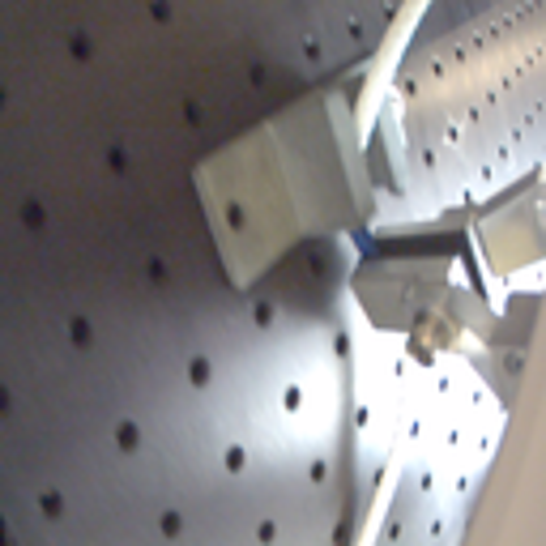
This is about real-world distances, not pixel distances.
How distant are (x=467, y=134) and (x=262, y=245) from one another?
135 mm

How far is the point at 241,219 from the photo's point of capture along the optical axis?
5.26 inches

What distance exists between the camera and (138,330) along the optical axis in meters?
0.115

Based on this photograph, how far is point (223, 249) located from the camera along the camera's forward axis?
0.417 feet

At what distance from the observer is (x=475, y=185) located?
21.4 cm

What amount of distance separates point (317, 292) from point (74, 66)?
93 mm

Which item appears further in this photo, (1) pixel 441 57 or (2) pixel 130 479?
(1) pixel 441 57

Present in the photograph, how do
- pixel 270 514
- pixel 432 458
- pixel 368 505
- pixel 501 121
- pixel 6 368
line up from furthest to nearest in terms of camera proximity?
pixel 501 121, pixel 432 458, pixel 368 505, pixel 270 514, pixel 6 368

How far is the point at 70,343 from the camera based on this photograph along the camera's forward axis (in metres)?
0.104

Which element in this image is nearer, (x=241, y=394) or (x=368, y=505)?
(x=241, y=394)

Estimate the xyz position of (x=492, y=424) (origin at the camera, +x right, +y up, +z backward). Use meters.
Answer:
(0.124, -0.064, -0.232)

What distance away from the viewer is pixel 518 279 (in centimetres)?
24.7

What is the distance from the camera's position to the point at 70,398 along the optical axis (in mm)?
104

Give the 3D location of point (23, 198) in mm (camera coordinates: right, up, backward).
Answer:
(-62, 14, -97)

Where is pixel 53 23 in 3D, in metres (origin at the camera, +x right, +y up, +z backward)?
(-0.058, 0.049, -0.099)

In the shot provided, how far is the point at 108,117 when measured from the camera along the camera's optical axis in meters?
0.109

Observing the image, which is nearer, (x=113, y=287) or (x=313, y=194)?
(x=113, y=287)

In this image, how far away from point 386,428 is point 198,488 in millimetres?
83

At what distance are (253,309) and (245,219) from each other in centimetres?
2.4

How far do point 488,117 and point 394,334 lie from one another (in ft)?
0.393

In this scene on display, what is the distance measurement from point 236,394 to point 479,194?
15.6 cm

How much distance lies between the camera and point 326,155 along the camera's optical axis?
12.1 cm

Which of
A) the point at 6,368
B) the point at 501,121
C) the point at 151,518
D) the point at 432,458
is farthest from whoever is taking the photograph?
the point at 501,121
